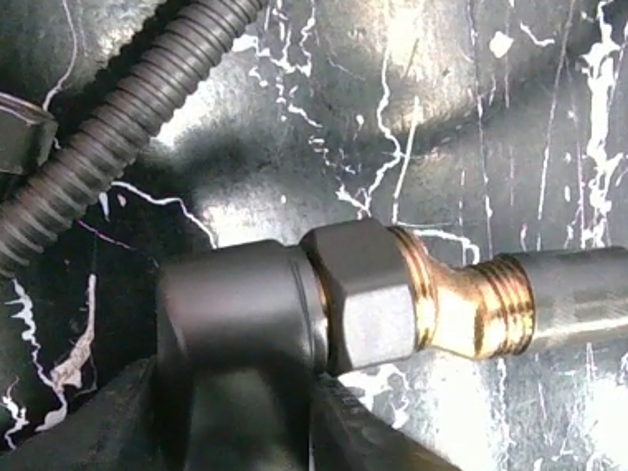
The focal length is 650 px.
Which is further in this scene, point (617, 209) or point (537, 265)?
point (617, 209)

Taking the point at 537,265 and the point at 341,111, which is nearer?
the point at 537,265

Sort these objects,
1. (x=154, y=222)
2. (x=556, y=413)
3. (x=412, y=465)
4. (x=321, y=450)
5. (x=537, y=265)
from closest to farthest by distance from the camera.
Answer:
1. (x=412, y=465)
2. (x=321, y=450)
3. (x=537, y=265)
4. (x=154, y=222)
5. (x=556, y=413)

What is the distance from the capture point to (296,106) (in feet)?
0.568

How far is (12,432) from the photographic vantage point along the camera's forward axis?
0.551 feet

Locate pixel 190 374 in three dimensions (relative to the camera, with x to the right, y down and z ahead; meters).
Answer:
(-0.021, 0.024, 0.109)

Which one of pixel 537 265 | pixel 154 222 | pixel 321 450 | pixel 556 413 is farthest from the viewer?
pixel 556 413

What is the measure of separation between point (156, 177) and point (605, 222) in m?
0.154

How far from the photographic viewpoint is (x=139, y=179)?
0.531 feet

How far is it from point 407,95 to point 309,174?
35mm

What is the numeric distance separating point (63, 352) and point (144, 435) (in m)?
0.068

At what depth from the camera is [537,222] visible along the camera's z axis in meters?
0.219

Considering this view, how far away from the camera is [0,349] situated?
0.160 meters

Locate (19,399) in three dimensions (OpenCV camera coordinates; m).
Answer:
(-0.081, 0.045, 0.166)

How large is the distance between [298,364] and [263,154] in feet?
0.245

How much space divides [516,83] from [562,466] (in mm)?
160

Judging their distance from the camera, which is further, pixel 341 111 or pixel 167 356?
pixel 341 111

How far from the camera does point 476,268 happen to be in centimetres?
13.4

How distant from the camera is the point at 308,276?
0.115 meters

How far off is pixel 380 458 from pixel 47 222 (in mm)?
87

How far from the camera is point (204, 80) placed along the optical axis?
5.75 inches

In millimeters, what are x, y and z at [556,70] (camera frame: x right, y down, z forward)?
(70, -48, 203)

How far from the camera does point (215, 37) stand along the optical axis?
0.142 meters
